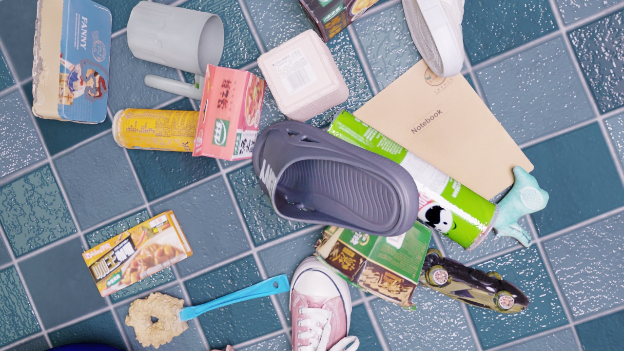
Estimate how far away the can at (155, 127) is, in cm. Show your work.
Edge pixels: (112, 126), (196, 131)
Real size across the view ≈ 11.9 cm
Size in the image = √((196 − 112)² + (131 − 126)²) = 84 px
Focal length ≈ 450 px
Distance = focal length × real size ÷ size in the image = 450 × 11.9 ÷ 84 = 63.8 cm
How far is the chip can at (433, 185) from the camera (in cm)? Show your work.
Edge pixels: (327, 130), (490, 231)
Real size across the view ≈ 24.8 cm
Size in the image = √((490 − 327)² + (231 − 130)²) = 192 px
Distance = focal length × real size ÷ size in the image = 450 × 24.8 ÷ 192 = 58.1 cm
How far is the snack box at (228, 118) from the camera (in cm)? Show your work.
Edge pixels: (237, 69), (222, 159)
Real size across the view ≈ 11.9 cm
Size in the image = √((237 − 222)² + (159 − 69)²) = 91 px
Distance = focal length × real size ÷ size in the image = 450 × 11.9 ÷ 91 = 58.8 cm
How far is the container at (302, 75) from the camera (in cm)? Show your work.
Edge pixels: (285, 41), (321, 113)
Real size across the view ≈ 10.3 cm
Size in the image = √((321 − 285)² + (113 − 41)²) = 80 px
Distance = focal length × real size ÷ size in the image = 450 × 10.3 ÷ 80 = 57.9 cm
